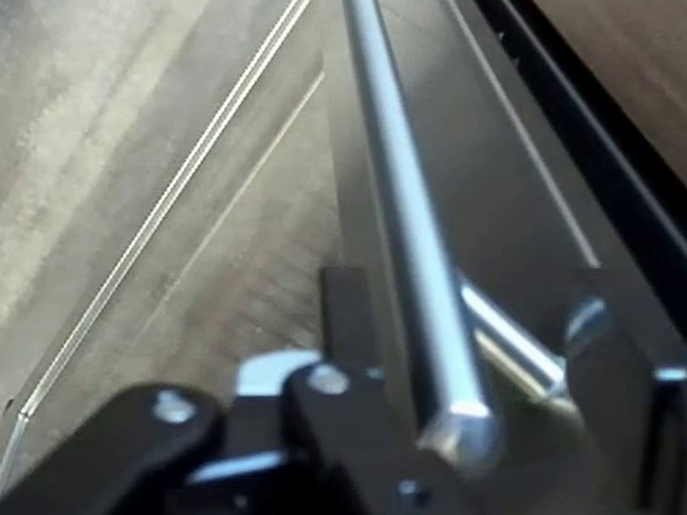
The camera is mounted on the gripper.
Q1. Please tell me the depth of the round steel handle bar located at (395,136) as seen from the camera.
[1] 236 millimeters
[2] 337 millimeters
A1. 1

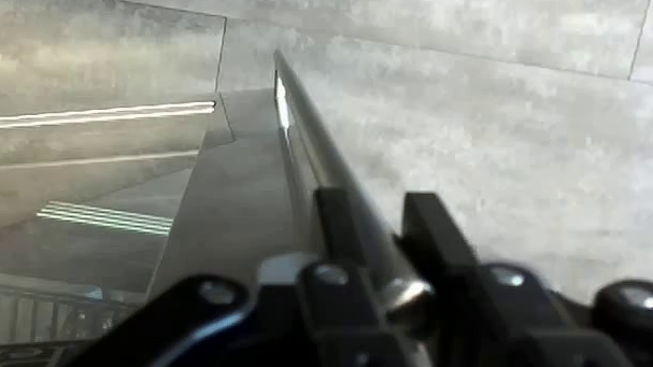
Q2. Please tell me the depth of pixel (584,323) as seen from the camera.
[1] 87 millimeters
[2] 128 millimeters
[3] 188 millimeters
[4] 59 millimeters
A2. 2

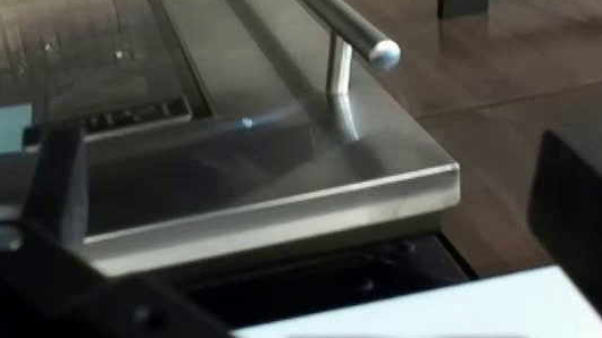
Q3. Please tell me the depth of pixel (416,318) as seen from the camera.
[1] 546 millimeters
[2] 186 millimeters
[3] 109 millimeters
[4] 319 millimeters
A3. 4

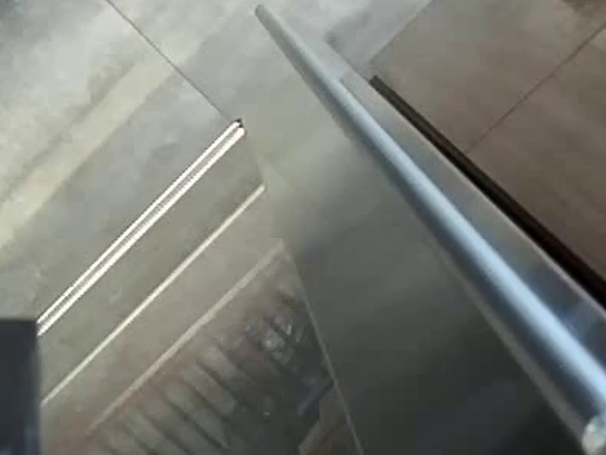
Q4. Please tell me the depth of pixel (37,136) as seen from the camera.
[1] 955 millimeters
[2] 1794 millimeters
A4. 1

